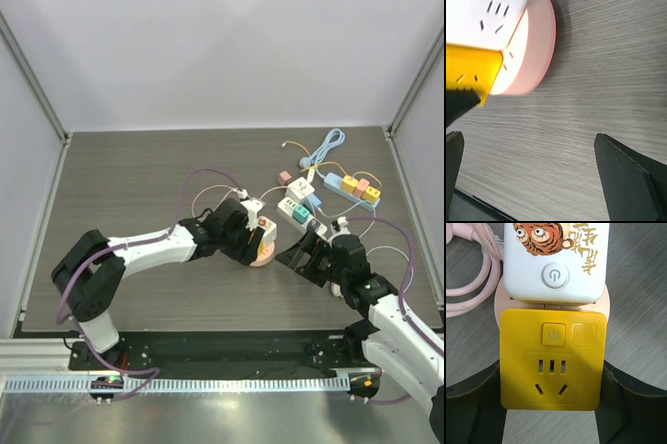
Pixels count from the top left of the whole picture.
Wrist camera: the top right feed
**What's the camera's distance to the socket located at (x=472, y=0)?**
146 mm

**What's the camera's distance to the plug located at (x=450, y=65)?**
176 mm

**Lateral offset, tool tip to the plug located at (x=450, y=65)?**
left 56 mm

